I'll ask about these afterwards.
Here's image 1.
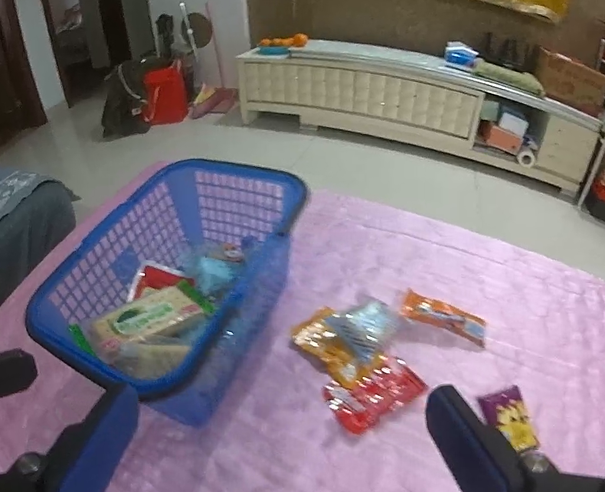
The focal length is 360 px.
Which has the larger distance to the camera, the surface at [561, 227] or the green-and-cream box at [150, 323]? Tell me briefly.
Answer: The surface at [561, 227] is the farther one.
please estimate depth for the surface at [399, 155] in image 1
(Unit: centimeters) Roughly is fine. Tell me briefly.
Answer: 148 centimeters from the camera.
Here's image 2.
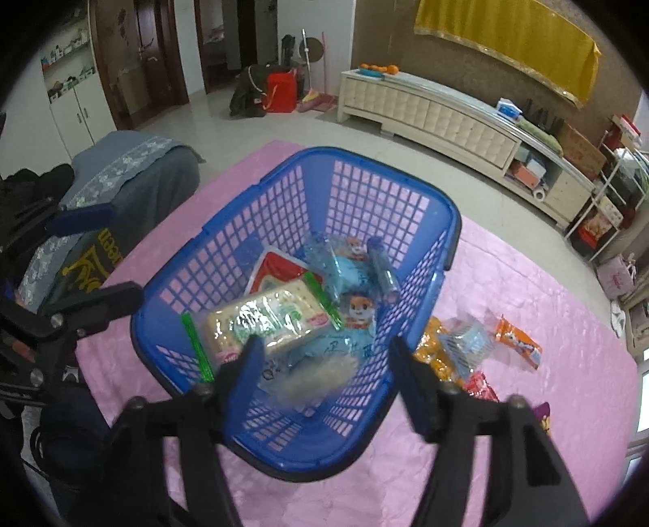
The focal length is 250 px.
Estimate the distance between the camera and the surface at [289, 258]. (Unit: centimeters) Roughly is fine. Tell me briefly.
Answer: Somewhere near 25 centimeters.
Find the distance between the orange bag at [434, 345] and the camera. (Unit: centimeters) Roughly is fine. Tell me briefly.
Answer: The orange bag at [434, 345] sits about 24 centimeters away.
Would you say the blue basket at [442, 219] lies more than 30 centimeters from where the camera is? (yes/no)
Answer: No
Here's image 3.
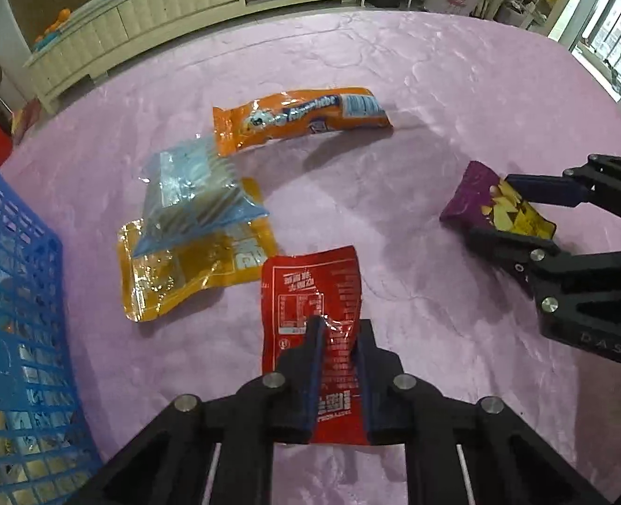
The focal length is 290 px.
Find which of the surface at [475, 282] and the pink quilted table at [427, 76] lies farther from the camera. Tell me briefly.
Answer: The pink quilted table at [427, 76] is further away.
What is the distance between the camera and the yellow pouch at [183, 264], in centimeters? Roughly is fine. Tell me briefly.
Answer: It's roughly 13 centimeters from the lens.
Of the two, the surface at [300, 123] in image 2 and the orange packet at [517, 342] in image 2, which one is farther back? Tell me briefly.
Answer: The surface at [300, 123] in image 2.
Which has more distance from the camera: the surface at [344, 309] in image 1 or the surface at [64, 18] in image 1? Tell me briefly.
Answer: The surface at [64, 18] in image 1 lies farther out.
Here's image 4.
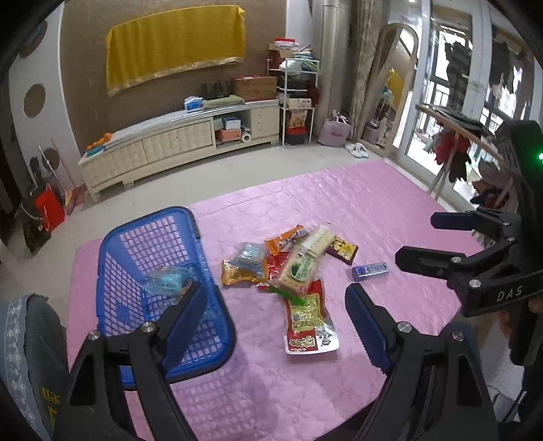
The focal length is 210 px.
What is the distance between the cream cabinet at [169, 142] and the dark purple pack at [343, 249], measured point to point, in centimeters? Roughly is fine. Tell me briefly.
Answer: Just about 132 centimeters.
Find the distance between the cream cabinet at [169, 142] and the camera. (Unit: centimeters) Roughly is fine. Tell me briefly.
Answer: Close to 117 centimeters.
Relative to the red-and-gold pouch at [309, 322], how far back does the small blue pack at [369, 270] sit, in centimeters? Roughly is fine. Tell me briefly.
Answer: My estimate is 5 centimeters.
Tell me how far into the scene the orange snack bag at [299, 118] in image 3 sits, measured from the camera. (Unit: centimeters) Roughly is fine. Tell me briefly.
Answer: The depth is 14 centimeters.
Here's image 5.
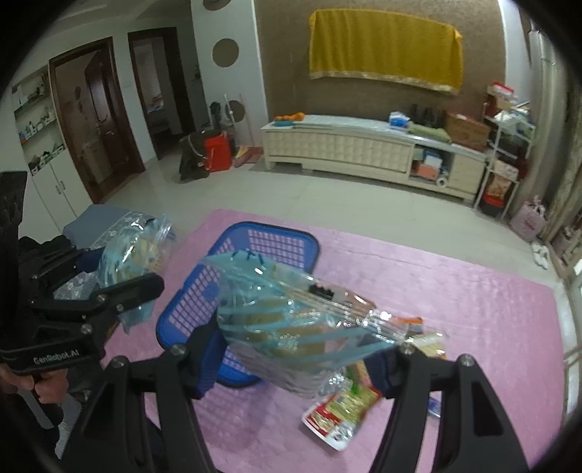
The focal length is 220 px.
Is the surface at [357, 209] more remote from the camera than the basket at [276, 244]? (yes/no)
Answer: Yes
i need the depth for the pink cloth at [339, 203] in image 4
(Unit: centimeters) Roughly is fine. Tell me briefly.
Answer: Roughly 42 centimeters from the viewpoint.
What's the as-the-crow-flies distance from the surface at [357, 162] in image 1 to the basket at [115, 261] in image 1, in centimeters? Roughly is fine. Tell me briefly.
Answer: Somewhere around 122 centimeters.
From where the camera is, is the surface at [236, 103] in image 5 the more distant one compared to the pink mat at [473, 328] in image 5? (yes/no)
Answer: Yes
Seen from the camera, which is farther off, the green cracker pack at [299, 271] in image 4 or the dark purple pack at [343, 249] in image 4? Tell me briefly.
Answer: I'd go with the dark purple pack.
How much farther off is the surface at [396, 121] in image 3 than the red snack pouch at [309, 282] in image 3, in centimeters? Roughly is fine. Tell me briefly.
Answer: Depth difference is 5 centimeters.
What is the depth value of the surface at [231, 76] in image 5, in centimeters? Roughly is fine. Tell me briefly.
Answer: Approximately 145 centimeters.
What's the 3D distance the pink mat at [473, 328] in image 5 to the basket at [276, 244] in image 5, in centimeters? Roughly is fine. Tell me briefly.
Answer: ~42 centimeters
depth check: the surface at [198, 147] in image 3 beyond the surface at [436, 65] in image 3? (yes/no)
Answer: No
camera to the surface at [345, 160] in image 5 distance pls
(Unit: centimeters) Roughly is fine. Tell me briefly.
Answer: I'd say 143 centimeters.
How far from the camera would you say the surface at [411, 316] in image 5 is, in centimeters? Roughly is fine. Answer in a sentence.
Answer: The camera is 35 centimeters from the surface at [411, 316] in image 5.
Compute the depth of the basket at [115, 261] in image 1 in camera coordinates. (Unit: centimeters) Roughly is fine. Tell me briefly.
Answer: Close to 33 centimeters.
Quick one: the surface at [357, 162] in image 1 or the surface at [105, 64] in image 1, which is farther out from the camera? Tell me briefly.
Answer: Probably the surface at [105, 64] in image 1.
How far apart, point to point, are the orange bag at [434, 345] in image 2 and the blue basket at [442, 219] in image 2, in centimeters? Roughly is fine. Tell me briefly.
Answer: ~13 centimeters
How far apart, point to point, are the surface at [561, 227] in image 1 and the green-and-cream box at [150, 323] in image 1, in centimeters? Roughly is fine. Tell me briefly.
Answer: That's roughly 147 centimeters.
